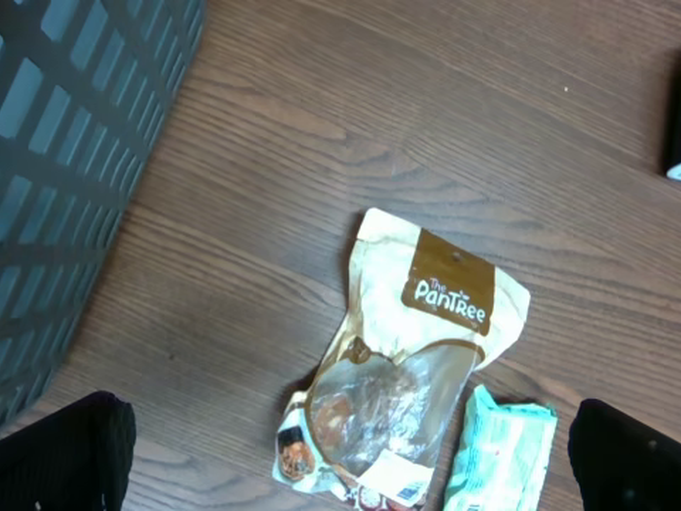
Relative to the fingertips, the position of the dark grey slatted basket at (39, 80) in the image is higher.
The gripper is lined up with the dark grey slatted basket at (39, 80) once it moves 112mm left and 57mm up.
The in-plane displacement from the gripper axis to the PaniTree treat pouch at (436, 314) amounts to 63mm right and 111mm down.
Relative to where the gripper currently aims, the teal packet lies 115mm right and 244mm down.
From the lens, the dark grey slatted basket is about 165mm away.
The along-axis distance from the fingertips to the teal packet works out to 174mm.
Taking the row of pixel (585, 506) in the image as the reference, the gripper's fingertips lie above it.
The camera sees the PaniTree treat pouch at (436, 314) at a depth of 332mm.
